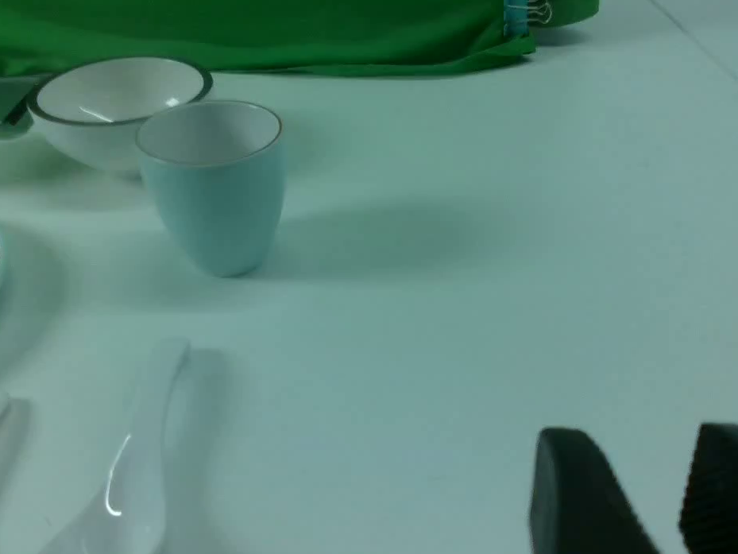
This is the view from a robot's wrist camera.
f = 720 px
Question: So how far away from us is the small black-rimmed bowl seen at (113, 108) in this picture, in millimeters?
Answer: 472mm

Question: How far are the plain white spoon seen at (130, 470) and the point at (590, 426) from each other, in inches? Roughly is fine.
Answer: 7in

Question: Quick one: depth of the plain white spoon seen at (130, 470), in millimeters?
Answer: 283mm

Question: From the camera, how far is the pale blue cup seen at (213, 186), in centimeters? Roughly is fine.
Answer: 35cm

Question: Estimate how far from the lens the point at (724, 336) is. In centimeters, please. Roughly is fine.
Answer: 35cm

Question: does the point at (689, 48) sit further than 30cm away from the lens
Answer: yes

